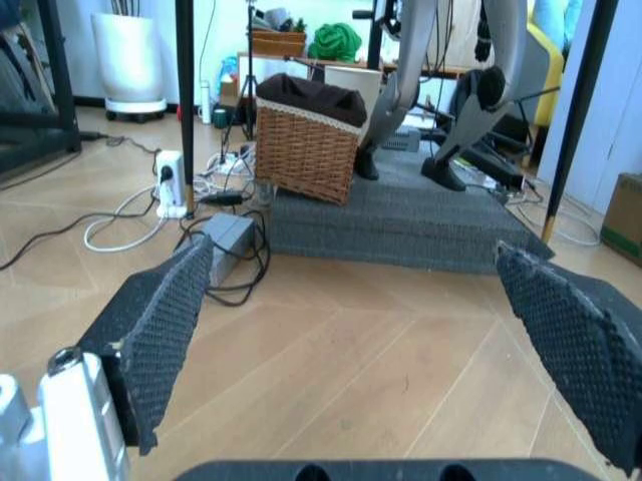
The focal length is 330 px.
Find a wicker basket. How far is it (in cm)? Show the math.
Pixel: (306, 149)
Opposite edges: (257, 139), (352, 165)
Apparent span = √((352 − 257)² + (165 − 139)²) = 98 px
Physical span ≈ 28.3 cm
Depth = focal length × physical span / apparent span = 330 × 28.3 / 98 = 95.3 cm
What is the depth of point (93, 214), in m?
1.073
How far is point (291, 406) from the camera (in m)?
0.580
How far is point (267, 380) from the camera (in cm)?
62.1
